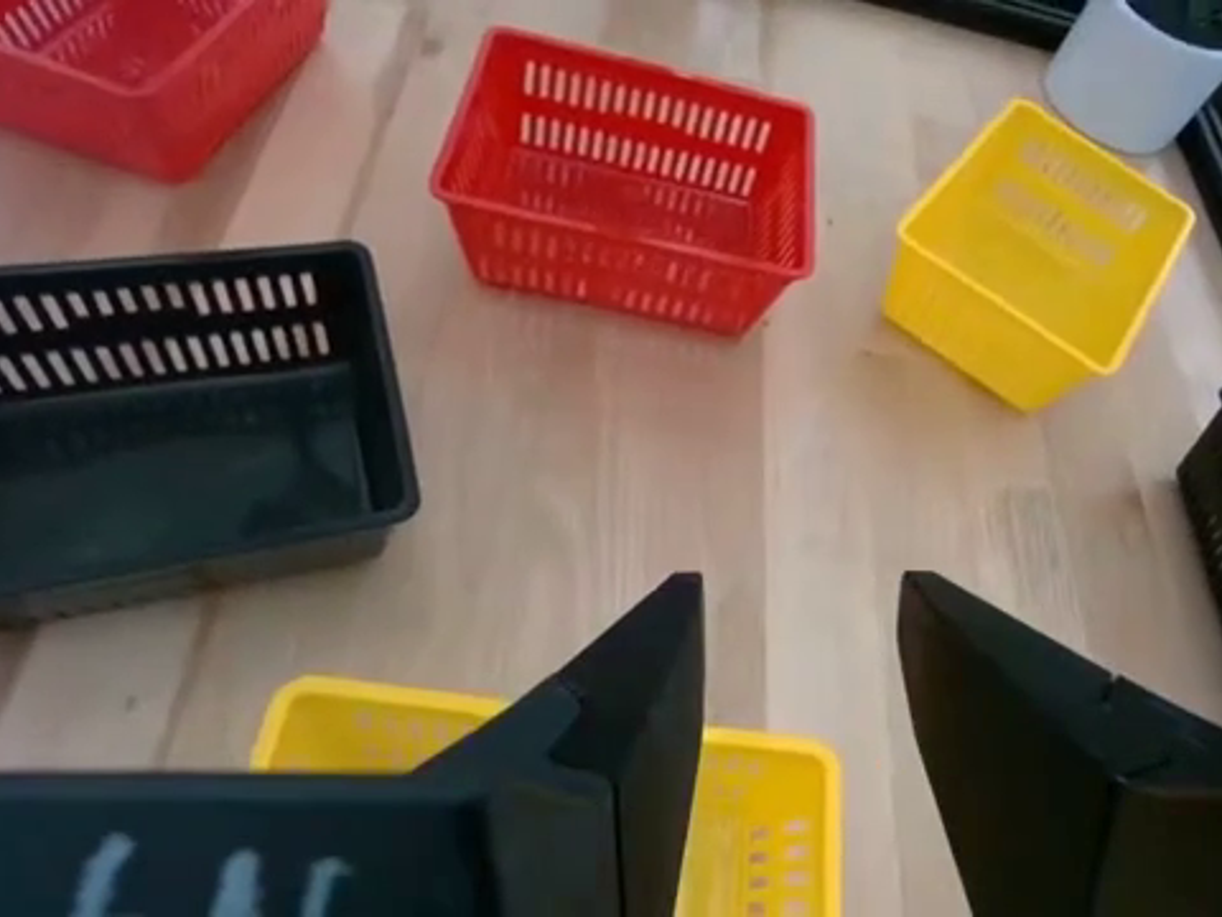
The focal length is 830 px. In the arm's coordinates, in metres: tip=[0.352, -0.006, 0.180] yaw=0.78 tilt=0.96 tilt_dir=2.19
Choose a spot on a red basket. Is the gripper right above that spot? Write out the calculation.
Red basket: pixel (625, 169)
Where the gripper would land: (623, 838)
Offset right in the image ≈ -0.021 m
Offset up in the image ≈ 0.299 m
Image right, in the arm's axes = (cos(yaw), sin(yaw)) = (cos(0.78), sin(0.78)) = (0.711, 0.703)
Image up, in the arm's axes = (-sin(yaw), cos(yaw)) = (-0.703, 0.711)
Move = offset right × image right + offset up × image up = -0.021 × (0.711, 0.703) + 0.299 × (-0.703, 0.711) = (-0.225, 0.198) m
Goal = tip + move = (0.352, -0.006) + (-0.225, 0.198) = (0.127, 0.192) m
Distance to move = √((-0.225)² + 0.198²) = 0.300 m
Lined up (within 0.02 m)? 0.300 ≥ 0.02, so no
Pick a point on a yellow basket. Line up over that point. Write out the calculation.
Yellow basket: pixel (1042, 238)
Where the gripper would land: (623, 838)
Offset right in the image ≈ 0.212 m
Offset up in the image ≈ 0.312 m
Image right, in the arm's axes = (cos(yaw), sin(yaw)) = (cos(0.78), sin(0.78)) = (0.711, 0.703)
Image up, in the arm's axes = (-sin(yaw), cos(yaw)) = (-0.703, 0.711)
Move = offset right × image right + offset up × image up = 0.212 × (0.711, 0.703) + 0.312 × (-0.703, 0.711) = (-0.069, 0.371) m
Goal = tip + move = (0.352, -0.006) + (-0.069, 0.371) = (0.283, 0.365) m
Distance to move = √((-0.069)² + 0.371²) = 0.377 m
Lined up to begin with (within 0.02 m)? 0.377 ≥ 0.02, so no
